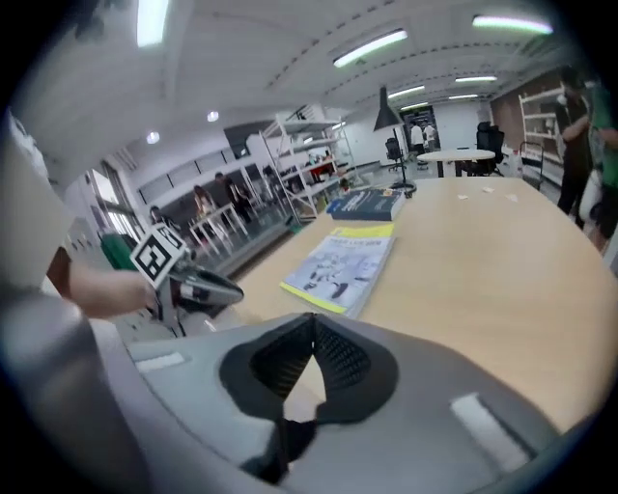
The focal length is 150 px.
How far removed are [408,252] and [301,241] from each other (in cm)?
36.3

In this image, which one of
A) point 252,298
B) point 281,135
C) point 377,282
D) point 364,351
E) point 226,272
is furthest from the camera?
point 281,135

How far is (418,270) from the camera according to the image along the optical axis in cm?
24.5

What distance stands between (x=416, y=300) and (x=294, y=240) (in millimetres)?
463

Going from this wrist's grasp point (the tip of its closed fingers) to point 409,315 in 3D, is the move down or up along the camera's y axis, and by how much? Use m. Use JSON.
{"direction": "down", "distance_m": 0.059}

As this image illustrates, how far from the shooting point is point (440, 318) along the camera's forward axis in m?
0.157

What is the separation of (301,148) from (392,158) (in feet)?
13.233

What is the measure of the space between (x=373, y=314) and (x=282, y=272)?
10.94 inches

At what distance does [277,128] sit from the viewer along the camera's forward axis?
80.71 inches

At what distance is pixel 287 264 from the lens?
44.5 centimetres

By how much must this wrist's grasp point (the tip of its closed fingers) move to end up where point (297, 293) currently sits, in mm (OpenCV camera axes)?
(-22, 50, 173)

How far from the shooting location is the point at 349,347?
7.4 cm

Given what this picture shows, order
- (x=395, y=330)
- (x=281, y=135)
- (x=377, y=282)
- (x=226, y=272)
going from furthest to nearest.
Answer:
(x=281, y=135)
(x=226, y=272)
(x=377, y=282)
(x=395, y=330)

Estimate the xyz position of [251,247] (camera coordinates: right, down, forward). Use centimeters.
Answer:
(-103.0, 9.5, 237.7)

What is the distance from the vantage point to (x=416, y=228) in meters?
0.355

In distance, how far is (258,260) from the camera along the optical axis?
7.207 ft

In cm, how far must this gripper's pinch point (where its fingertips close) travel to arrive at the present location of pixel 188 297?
20.8

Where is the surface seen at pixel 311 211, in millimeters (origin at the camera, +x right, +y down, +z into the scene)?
(-18, -579, 2776)

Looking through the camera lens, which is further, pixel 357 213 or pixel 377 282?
pixel 357 213

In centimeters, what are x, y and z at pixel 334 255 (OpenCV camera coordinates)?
(5.3, 3.2, 34.5)

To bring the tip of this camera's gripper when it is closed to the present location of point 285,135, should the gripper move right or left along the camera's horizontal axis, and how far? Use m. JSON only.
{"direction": "left", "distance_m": 0.419}

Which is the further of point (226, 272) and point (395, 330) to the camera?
point (226, 272)

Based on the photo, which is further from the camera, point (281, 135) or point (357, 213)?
point (281, 135)

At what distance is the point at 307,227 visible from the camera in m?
0.654

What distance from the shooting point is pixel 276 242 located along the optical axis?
2439 millimetres

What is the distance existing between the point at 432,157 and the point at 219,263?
3.482 metres

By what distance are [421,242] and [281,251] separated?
0.447 m
